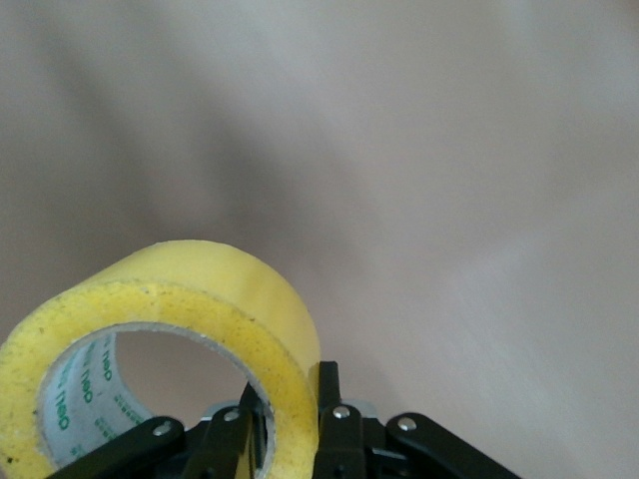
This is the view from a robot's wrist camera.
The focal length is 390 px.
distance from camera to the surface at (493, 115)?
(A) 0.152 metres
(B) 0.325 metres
B
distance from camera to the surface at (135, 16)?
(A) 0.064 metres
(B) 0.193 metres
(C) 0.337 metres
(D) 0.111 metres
C
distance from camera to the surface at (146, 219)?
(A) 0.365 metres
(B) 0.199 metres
A
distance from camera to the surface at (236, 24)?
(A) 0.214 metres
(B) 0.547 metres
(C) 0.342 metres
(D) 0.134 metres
C
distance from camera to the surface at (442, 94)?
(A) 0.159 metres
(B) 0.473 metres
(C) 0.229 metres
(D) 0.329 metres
D
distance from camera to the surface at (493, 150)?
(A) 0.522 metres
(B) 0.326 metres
B
